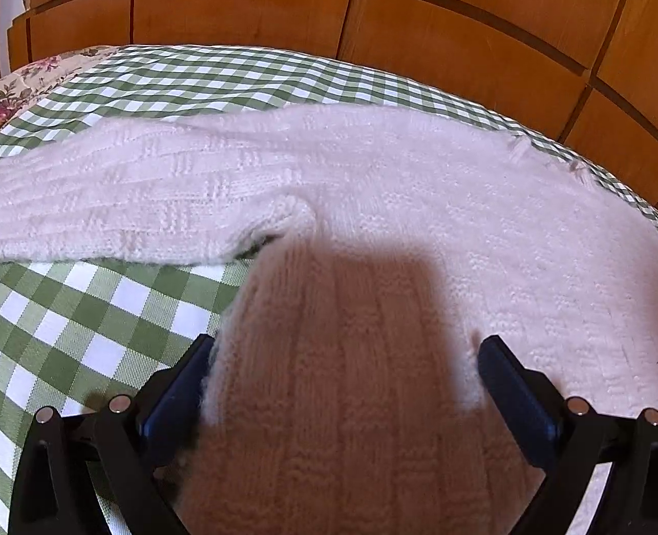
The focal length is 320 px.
Point [315, 395] closer than point [226, 282]? Yes or no?
=> Yes
Could you estimate how far point [375, 117] is from the camera (inches)? Leave out the unit.
=> 8.5
Estimate how far from the lens point [399, 84] is. Measure in inches. Leave out the unit.
=> 12.9
Of point [436, 390] and point [298, 521], which is a longer way from the camera?
=> point [436, 390]
Estimate the distance between the camera and point [223, 471]. Measure in inches. Leave out the unit.
=> 2.9
Measure the straight-line distance from point [436, 390] to point [315, 395]. Measure in inches. Leave out the unit.
=> 1.6
